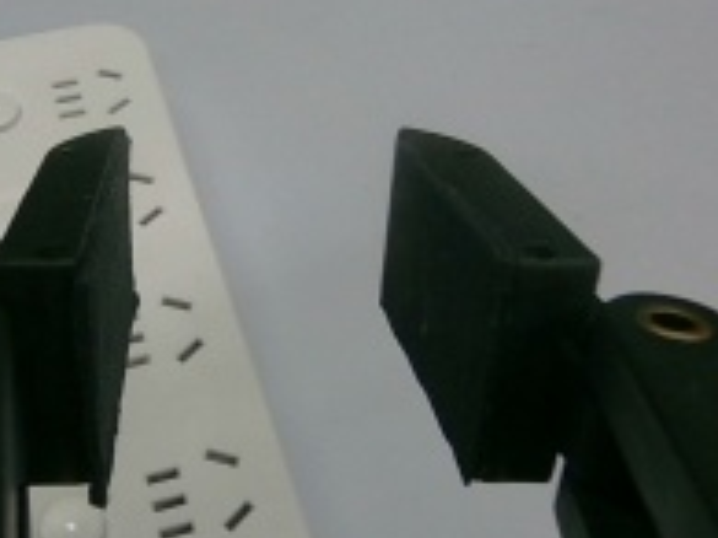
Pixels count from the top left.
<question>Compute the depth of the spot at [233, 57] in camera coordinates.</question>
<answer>~299 mm</answer>
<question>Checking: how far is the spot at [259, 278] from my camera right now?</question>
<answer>~253 mm</answer>
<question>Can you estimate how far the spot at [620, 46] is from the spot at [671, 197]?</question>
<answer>~73 mm</answer>
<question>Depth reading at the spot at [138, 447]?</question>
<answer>~184 mm</answer>
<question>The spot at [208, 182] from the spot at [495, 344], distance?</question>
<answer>~198 mm</answer>
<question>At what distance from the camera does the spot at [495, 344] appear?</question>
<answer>~85 mm</answer>
